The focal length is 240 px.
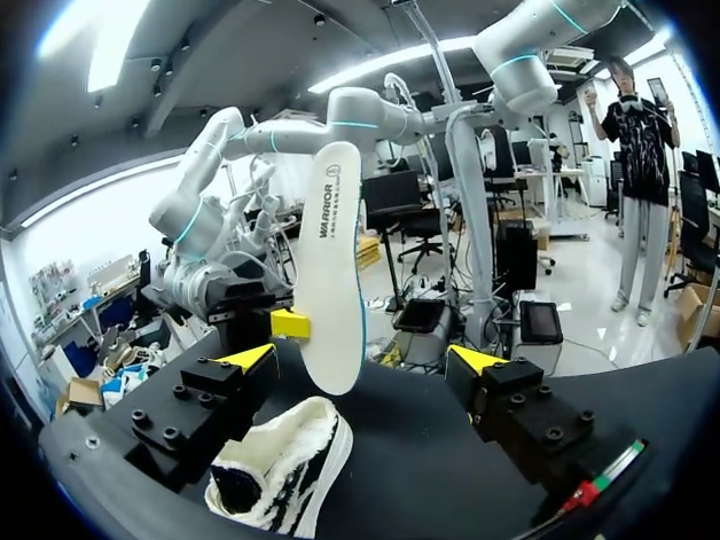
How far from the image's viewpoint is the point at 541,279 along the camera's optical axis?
169.7 cm

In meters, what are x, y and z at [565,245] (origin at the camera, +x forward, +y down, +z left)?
(2.056, -0.259, -2.390)

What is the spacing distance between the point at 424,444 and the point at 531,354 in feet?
2.812

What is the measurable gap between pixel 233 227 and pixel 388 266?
6.112ft

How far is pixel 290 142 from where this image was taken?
1.676 ft

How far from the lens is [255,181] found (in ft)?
4.125

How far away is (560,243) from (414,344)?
8.070 ft

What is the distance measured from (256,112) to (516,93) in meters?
5.660

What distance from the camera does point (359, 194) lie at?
0.207 metres

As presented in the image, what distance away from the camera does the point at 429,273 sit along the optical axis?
7.530 ft

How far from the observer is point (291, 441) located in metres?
0.231

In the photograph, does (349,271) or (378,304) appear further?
(378,304)

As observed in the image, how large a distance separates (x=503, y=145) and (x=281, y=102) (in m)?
4.944

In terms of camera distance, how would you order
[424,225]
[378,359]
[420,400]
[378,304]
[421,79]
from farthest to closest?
[421,79] > [424,225] > [378,304] > [378,359] > [420,400]

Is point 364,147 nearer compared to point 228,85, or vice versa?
point 364,147

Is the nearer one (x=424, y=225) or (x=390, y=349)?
(x=390, y=349)

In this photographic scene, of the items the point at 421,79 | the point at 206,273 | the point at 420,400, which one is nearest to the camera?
the point at 420,400

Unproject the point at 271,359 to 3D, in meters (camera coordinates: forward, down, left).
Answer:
(0.103, 0.042, 0.042)

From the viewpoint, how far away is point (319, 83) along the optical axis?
8.562 ft

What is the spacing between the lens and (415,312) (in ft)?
3.829

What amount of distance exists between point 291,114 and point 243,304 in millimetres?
4939

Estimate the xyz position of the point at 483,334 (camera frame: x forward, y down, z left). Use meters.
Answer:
(1.038, 0.315, -0.594)

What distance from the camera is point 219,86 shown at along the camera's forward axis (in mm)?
2591
